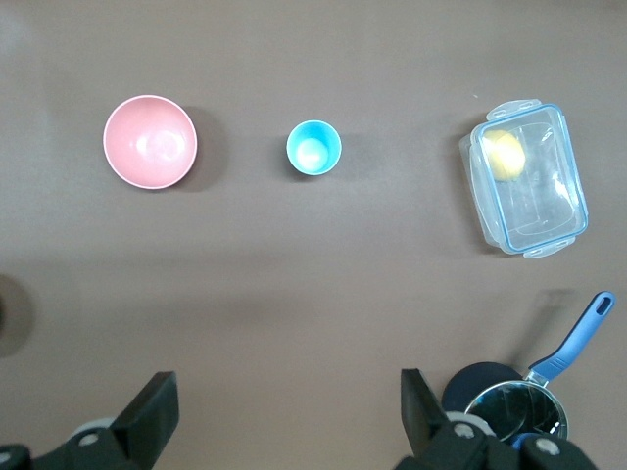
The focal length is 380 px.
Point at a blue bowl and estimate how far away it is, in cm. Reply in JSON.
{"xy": [314, 144], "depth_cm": 60.1}
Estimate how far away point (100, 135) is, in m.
0.59
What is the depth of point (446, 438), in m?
0.10
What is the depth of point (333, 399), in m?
0.65
